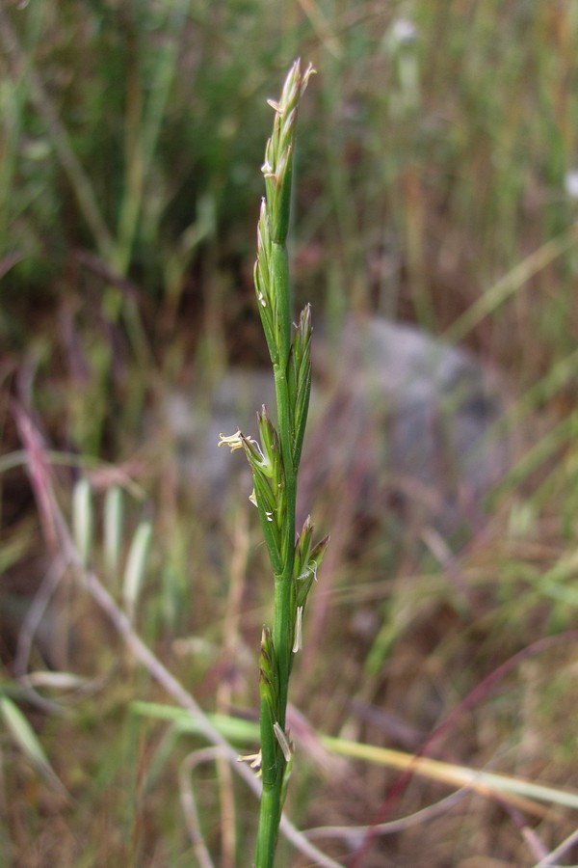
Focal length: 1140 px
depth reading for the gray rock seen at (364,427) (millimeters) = 547
